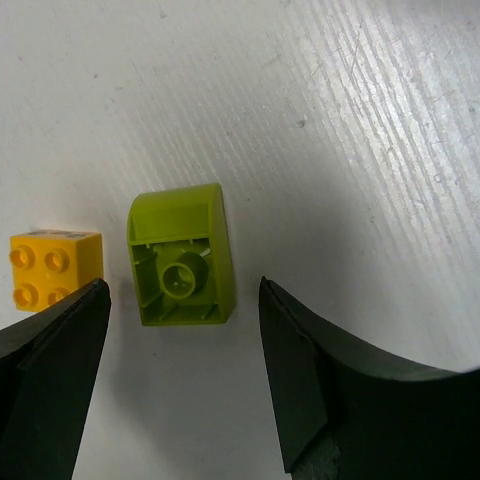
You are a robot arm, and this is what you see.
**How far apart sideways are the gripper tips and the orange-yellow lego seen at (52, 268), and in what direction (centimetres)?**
5.1 centimetres to the left.

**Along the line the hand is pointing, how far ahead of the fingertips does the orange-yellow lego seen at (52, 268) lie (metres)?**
Around 0.008 metres.

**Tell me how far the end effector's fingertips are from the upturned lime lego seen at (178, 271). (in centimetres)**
Around 1.3 centimetres.

